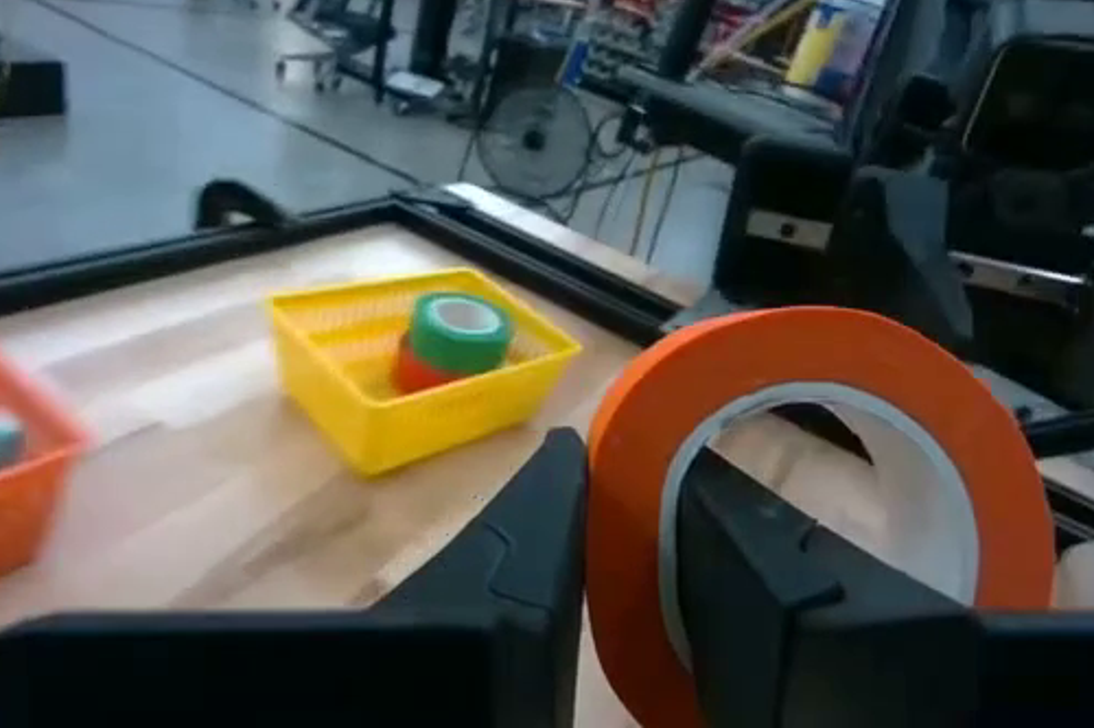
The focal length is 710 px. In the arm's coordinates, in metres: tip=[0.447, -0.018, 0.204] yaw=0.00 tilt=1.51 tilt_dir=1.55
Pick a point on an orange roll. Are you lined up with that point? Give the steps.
Orange roll: pixel (624, 576)
Spot straight below the gripper: (625, 464)
Error right in the image: about 0.000 m
Error up in the image: about -0.021 m
Image right, in the arm's axes = (cos(yaw), sin(yaw)) = (cos(0.00), sin(0.00)) = (1.000, 0.000)
Image up, in the arm's axes = (-sin(yaw), cos(yaw)) = (0.000, 1.000)
Move = error right * image right + error up * image up = 0.000 * (1.000, 0.000) + (-0.021) * (0.000, 1.000) = (0.000, -0.021) m
Target = tip + move = (0.447, -0.018) + (0.000, -0.021) = (0.447, -0.039) m
Length of the move = sqrt(0.000^2 + (-0.021)^2) = 0.021 m
Lined up (within 0.02 m)? 0.021 >= 0.02, so no
